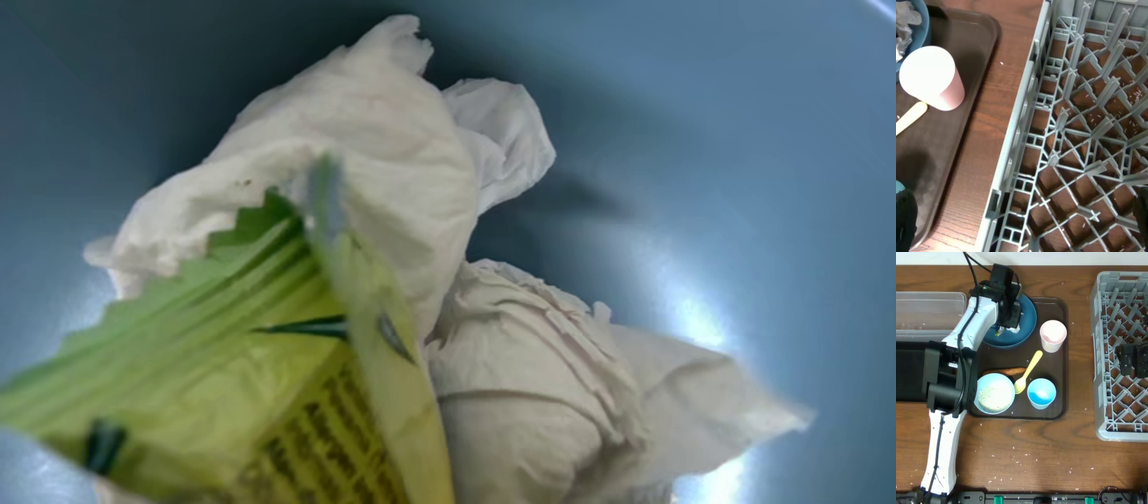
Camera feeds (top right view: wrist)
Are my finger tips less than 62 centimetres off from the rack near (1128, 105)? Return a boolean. true
